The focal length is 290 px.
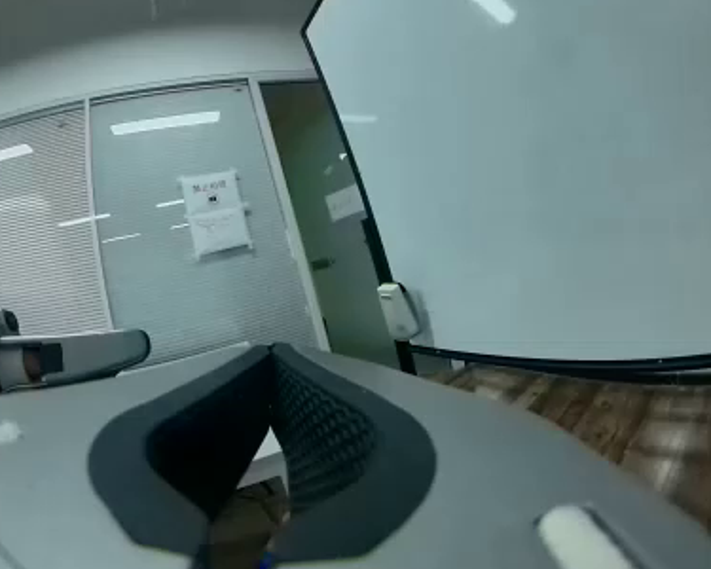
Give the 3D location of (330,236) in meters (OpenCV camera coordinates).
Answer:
(-0.148, -0.299, 1.791)

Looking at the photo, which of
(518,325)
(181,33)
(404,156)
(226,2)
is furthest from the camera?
(226,2)

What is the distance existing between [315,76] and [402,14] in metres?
1.656

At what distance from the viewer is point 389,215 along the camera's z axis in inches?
24.29

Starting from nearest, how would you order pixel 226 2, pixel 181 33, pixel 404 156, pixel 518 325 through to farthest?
pixel 518 325, pixel 404 156, pixel 181 33, pixel 226 2

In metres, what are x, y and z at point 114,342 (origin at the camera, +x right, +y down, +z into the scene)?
(-0.142, 0.044, 0.139)

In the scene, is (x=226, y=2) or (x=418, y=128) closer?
(x=418, y=128)

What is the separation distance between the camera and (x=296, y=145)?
1669mm

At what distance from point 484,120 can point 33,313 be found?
1.952m

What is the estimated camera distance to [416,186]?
537 millimetres

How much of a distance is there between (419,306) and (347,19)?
2.129 feet

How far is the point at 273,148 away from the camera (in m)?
1.553

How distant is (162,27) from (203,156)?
1.113 meters

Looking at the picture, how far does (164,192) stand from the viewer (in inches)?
49.03

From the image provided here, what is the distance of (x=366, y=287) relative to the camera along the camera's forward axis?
6.357 feet

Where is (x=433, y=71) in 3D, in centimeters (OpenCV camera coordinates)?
(15.2, -34.3, 40.6)

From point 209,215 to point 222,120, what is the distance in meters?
0.625

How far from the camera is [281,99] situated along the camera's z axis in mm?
1615

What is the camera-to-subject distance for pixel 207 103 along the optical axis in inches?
52.95

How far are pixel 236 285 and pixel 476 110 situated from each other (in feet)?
4.521

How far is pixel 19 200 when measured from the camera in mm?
829

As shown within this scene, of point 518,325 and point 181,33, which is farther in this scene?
point 181,33

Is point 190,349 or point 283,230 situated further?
point 283,230
